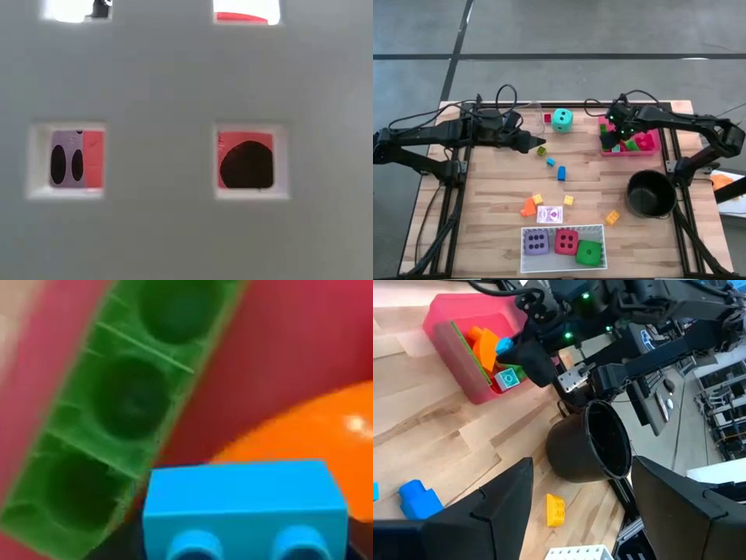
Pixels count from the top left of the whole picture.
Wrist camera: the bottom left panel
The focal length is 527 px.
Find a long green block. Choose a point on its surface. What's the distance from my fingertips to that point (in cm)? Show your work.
Where the fingertips would meet: at (246, 538), depth ≈ 10.9 cm
Long green block: at (152, 371), depth ≈ 15.0 cm
Forward = object depth - fingertip depth = 15.0 - 10.9 = 4.1 cm
Right of the fingertips ≈ -2.3 cm
Down from the fingertips ≈ -4.1 cm
Total distance = √(forward² + right² + down²) = √(4.1² + (-2.3)² + (-4.1)²) = 6.2 cm
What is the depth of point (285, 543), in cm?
8.0
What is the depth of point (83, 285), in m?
0.177
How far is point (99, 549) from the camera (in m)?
0.085
